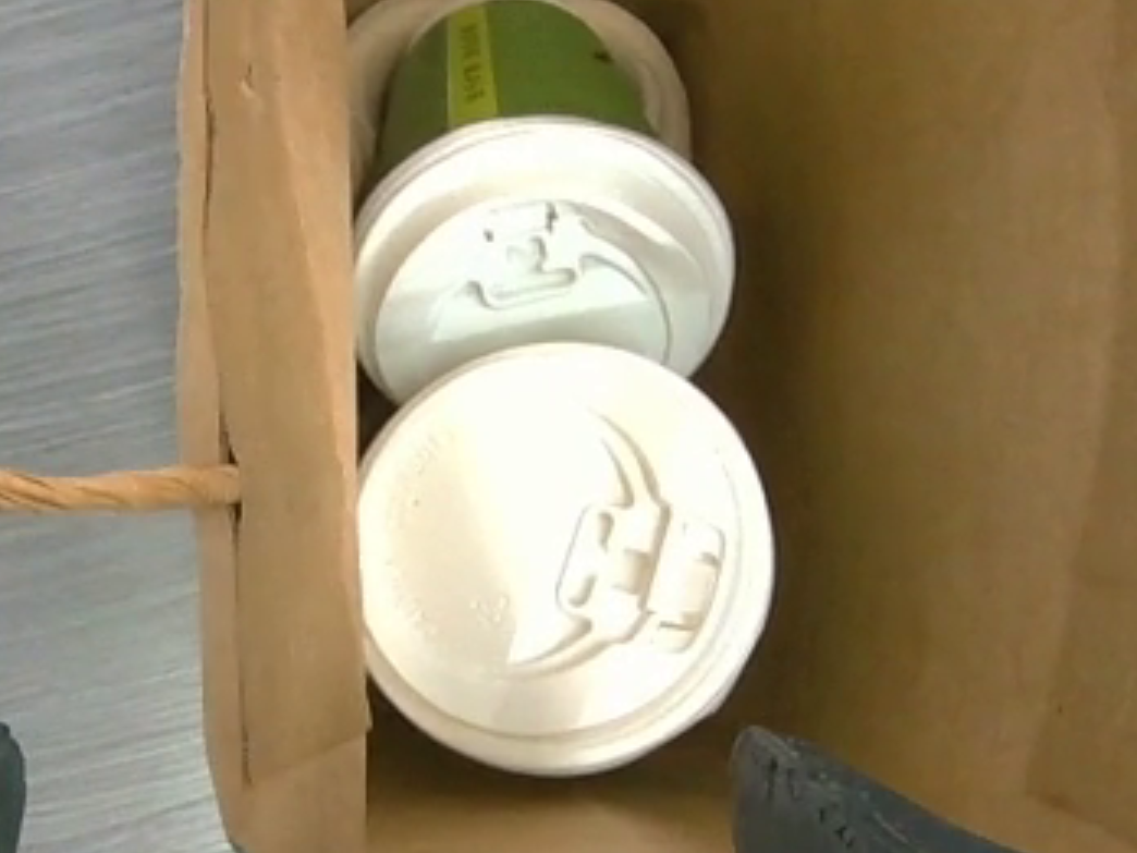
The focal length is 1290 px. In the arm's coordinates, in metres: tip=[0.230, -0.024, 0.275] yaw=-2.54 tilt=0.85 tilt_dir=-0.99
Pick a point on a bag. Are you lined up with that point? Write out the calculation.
Bag: pixel (1063, 73)
Where the gripper would land if lowered straight down: (370, 664)
Error right in the picture ≈ 0.110 m
Error up in the picture ≈ 0.098 m
Picture right, in the arm's axes = (cos(yaw), sin(yaw)) = (cos(-2.54), sin(-2.54)) = (-0.824, -0.566)
Picture up, in the arm's axes = (-sin(yaw), cos(yaw)) = (0.566, -0.824)
Move = error right × picture right + error up × picture up = 0.110 × (-0.824, -0.566) + 0.098 × (0.566, -0.824) = (-0.035, -0.143) m
Target = tip + move = (0.230, -0.024) + (-0.035, -0.143) = (0.195, -0.167) m
Length of the move = √((-0.035)² + (-0.143)²) = 0.147 m
Lined up (within 0.02 m)? 0.147 ≥ 0.02, so no
